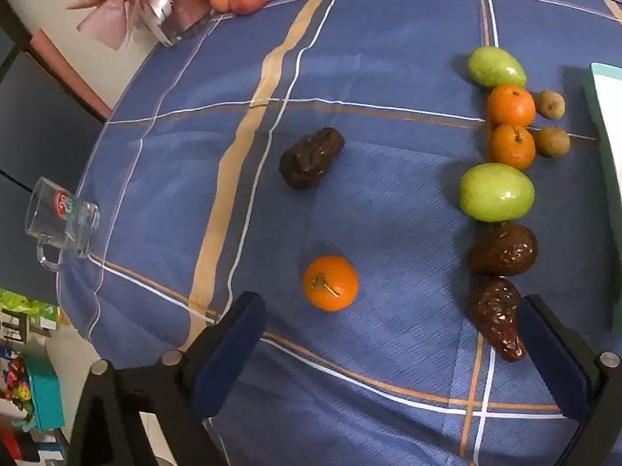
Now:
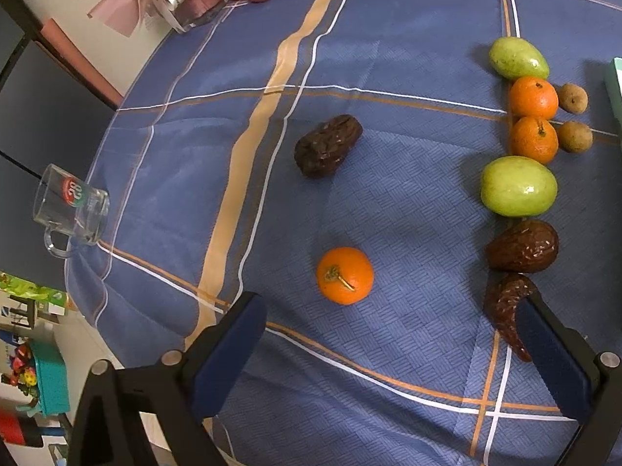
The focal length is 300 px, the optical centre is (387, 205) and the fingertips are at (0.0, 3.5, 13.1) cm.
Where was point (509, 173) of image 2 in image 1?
[486, 180]
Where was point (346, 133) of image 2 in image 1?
[329, 145]
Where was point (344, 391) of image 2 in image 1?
[334, 396]
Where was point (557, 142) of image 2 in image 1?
[534, 148]
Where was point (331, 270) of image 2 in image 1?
[316, 278]
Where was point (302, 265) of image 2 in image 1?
[289, 274]
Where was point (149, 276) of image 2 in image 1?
[141, 288]
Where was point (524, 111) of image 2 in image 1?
[501, 119]
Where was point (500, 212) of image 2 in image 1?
[480, 218]
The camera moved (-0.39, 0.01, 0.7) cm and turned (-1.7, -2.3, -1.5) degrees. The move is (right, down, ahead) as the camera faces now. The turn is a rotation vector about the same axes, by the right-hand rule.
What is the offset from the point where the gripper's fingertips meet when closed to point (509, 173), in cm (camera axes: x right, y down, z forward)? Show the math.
Match in image 1: (486, 180)
Lens distortion: small
With the camera's turn undone = (486, 180) rotated by (1.7, 2.3, 1.5) degrees = (501, 173)
Shift in x = 501 - 509 = -8 px, too small to triangulate
Depth ≈ 16.7 cm
Right of the camera ≈ 7.2 cm
Down from the camera ≈ -1.9 cm
Offset = (right, down, depth) - fingertips = (7.2, -1.9, 16.7) - (0.0, 3.5, 13.1) = (7.2, -5.4, 3.6) cm
Between the fingers? no
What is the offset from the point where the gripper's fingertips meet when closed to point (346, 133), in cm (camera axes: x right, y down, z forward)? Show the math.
Match in image 1: (329, 145)
Lens distortion: small
With the camera's turn undone = (329, 145) rotated by (1.7, 2.3, 1.5) degrees = (343, 135)
Shift in x = 343 - 346 = -3 px, too small to triangulate
Depth ≈ 21.3 cm
Right of the camera = (x - centre x) * depth / focal length = (346 - 387) * 21.3 / 300 = -2.9 cm
Down from the camera = (y - centre y) * depth / focal length = (133 - 205) * 21.3 / 300 = -5.1 cm
Offset = (right, down, depth) - fingertips = (-2.9, -5.1, 21.3) - (0.0, 3.5, 13.1) = (-2.9, -8.6, 8.2) cm
Between the fingers? no
